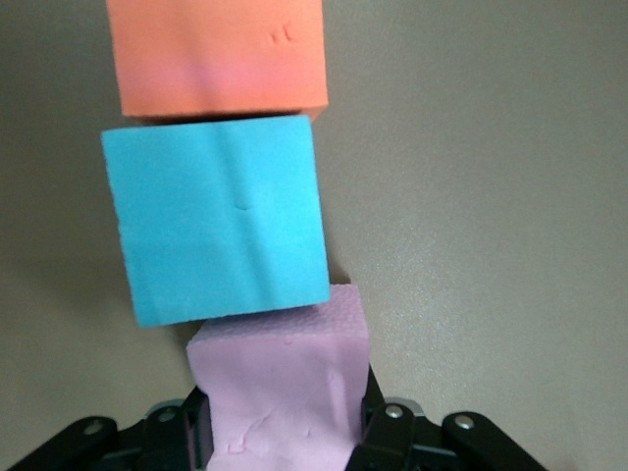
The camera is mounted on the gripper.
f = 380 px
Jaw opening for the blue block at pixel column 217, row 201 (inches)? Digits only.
2.3

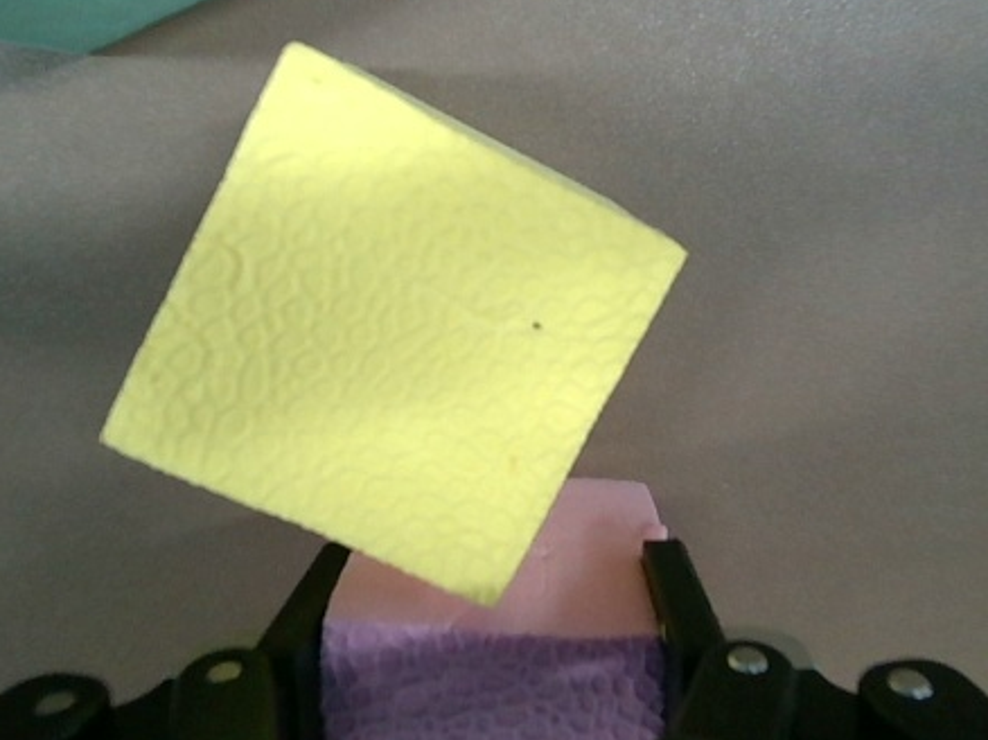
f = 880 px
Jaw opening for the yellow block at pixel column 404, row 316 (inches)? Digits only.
2.3

